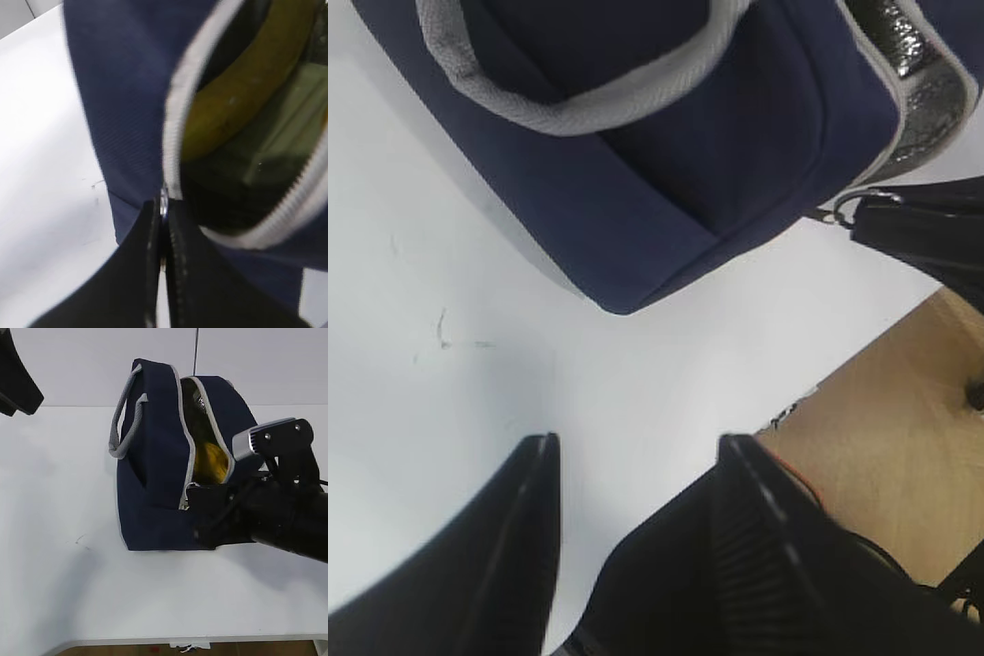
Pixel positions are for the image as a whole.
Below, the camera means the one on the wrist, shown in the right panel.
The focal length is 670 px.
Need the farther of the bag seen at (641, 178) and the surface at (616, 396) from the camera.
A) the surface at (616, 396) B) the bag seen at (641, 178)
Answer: A) the surface at (616, 396)
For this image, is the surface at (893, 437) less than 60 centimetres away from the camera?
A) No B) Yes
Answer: A) No
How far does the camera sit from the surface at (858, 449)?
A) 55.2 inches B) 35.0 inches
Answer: A) 55.2 inches
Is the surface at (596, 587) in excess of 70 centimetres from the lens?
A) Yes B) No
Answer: B) No
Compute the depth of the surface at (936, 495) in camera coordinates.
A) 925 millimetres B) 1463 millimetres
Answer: B) 1463 millimetres
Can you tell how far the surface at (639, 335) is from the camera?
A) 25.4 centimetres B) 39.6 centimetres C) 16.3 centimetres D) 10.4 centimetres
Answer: B) 39.6 centimetres
